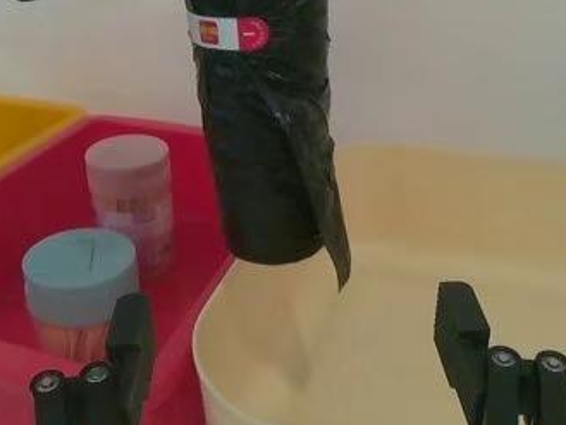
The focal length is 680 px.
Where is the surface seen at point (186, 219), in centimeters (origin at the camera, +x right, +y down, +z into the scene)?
(-6.9, 0.4, 48.3)

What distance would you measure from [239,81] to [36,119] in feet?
1.161

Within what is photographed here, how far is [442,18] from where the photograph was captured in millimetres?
451

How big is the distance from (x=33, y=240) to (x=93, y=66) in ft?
0.601

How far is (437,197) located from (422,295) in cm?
6.4

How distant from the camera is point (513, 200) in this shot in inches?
16.78

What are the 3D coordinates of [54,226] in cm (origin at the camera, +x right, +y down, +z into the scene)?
(-15.4, 0.9, 45.5)

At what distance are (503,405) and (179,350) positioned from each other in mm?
160

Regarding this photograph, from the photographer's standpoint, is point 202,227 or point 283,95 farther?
point 202,227

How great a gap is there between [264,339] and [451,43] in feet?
0.788

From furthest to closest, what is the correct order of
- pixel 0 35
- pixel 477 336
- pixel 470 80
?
pixel 0 35 → pixel 470 80 → pixel 477 336

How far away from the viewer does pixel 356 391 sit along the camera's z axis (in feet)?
1.173

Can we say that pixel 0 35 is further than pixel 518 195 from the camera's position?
Yes

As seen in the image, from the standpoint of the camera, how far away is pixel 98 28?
536 millimetres

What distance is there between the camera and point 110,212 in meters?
0.395

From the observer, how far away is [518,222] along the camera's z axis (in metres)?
0.431

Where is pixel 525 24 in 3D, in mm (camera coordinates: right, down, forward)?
(158, -123, 436)

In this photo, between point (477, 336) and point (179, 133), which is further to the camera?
point (179, 133)

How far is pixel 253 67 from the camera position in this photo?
0.625 ft

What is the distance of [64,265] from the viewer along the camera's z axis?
296mm

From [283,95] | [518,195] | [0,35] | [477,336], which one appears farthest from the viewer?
[0,35]

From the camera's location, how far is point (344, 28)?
0.476 meters

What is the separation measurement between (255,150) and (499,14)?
11.72 inches
